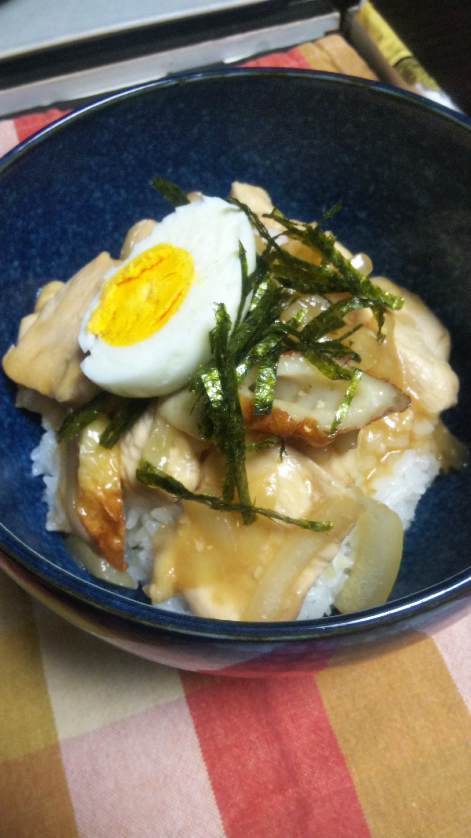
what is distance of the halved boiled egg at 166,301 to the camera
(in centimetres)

Roughly 20.8 centimetres

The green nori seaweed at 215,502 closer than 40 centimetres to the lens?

Yes

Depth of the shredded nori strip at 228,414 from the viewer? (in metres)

Roughly 0.188 metres

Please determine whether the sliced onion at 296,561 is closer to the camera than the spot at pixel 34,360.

Yes

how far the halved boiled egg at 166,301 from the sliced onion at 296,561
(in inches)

Roughly 2.8 inches

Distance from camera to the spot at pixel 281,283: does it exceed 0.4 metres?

No

